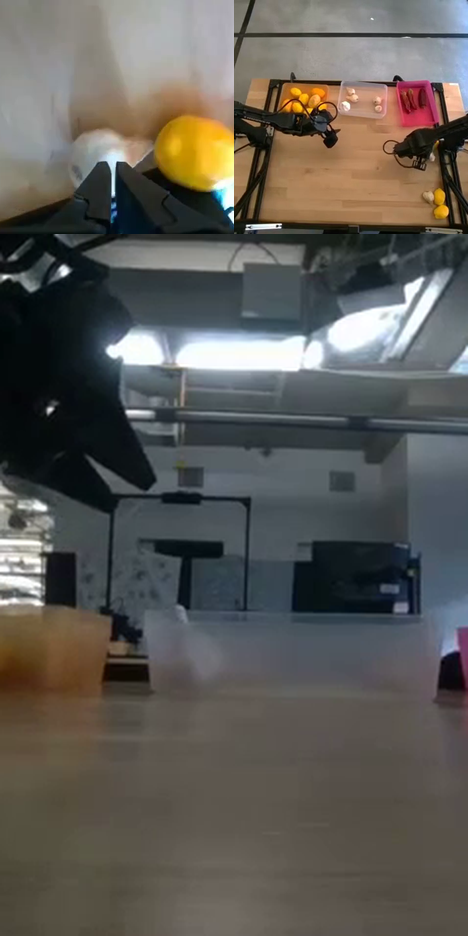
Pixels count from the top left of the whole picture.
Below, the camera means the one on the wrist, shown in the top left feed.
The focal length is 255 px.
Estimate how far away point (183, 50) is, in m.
0.151
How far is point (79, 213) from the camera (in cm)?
6.4
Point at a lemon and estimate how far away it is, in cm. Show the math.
Position in the image: (201, 152)
Edges: (188, 188), (211, 119)
Span in the image = √((211 − 188)² + (188 − 119)²) = 73 px
Actual span ≈ 4.9 cm
Depth = focal length × actual span / span in the image = 255 × 4.9 / 73 = 17.1 cm
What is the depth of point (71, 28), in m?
0.134
